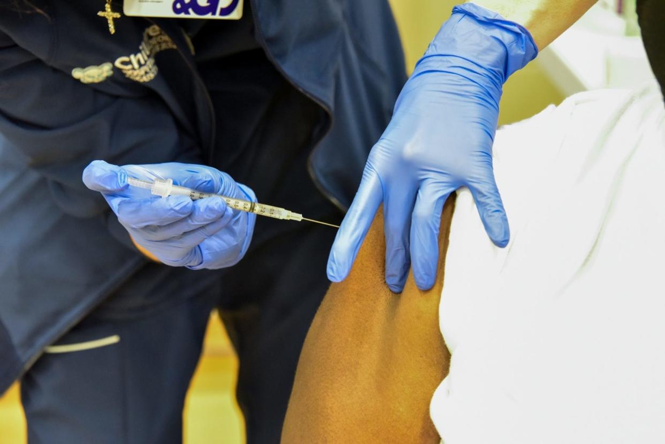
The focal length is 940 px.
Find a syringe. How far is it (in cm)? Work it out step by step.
Pixel: (233, 203)
Edges: (127, 179), (338, 227)
Size in the image = √((338 − 127)² + (227 − 179)²) = 216 px
True size ≈ 16.3 cm
Distance = focal length × true size ÷ size in the image = 940 × 16.3 ÷ 216 = 70.9 cm
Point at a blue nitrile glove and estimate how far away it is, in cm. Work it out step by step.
Pixel: (437, 147)
Edges: (385, 281), (497, 15)
Size in the image = √((497 − 385)² + (281 − 15)²) = 289 px
True size ≈ 20.4 cm
Distance = focal length × true size ÷ size in the image = 940 × 20.4 ÷ 289 = 66.4 cm
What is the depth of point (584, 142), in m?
0.632
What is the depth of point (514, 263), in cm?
60.0
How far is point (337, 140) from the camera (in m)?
0.794
